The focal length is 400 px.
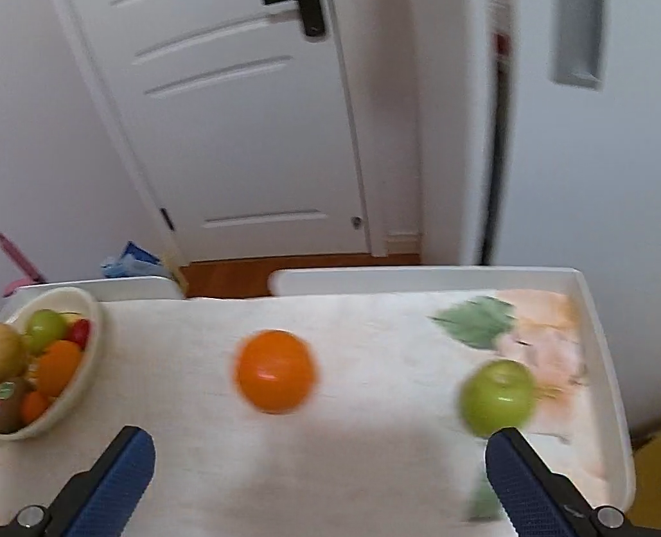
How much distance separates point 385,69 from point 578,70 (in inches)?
32.37

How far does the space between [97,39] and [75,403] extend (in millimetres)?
1141

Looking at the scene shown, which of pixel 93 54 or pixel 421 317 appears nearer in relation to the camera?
pixel 421 317

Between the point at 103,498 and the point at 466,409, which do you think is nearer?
the point at 103,498

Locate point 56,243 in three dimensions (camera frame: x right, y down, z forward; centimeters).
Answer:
(-77.6, -9.8, 93.3)

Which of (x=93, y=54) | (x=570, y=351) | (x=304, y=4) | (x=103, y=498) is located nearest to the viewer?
(x=103, y=498)

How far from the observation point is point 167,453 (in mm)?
257

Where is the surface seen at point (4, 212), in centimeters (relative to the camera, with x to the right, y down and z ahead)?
(-81.2, -17.3, 73.7)

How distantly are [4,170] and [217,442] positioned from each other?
0.961 metres

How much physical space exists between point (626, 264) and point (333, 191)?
100.9cm

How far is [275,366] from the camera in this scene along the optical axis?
10.04 inches

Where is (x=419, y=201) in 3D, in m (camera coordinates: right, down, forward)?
(0.292, -0.226, 1.277)

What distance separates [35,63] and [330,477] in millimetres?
1238

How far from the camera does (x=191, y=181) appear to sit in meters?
1.301

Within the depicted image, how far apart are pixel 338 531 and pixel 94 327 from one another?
0.285 metres

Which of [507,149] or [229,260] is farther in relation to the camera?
[229,260]

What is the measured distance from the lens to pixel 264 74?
39.77 inches

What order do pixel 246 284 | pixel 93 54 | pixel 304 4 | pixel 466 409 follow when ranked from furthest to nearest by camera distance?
1. pixel 246 284
2. pixel 93 54
3. pixel 304 4
4. pixel 466 409

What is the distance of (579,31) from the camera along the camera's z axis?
219 millimetres

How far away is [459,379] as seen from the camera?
272 millimetres

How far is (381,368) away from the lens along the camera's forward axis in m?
0.289

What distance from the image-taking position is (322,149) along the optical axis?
1177mm

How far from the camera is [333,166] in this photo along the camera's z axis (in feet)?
3.996
